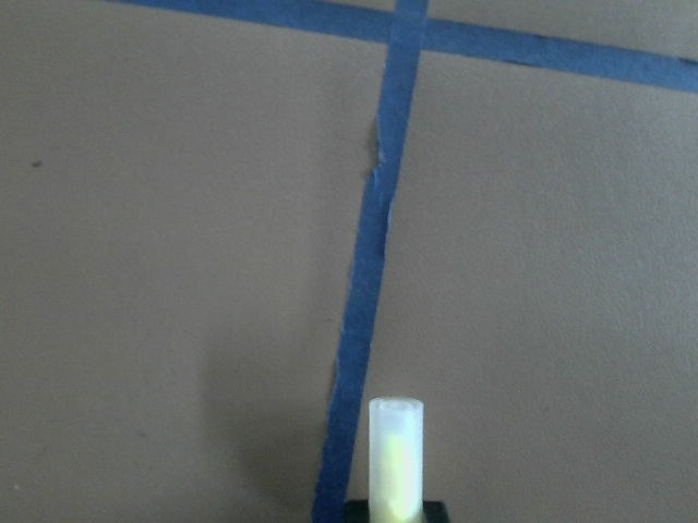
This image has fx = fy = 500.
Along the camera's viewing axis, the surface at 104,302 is 161 millimetres out.
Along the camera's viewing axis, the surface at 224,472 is 160 millimetres out.
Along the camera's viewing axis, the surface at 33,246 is 162 millimetres out.
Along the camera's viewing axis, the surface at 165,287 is 161 millimetres out.
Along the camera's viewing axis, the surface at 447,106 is 160 millimetres out.
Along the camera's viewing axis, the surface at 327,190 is 161 millimetres out.
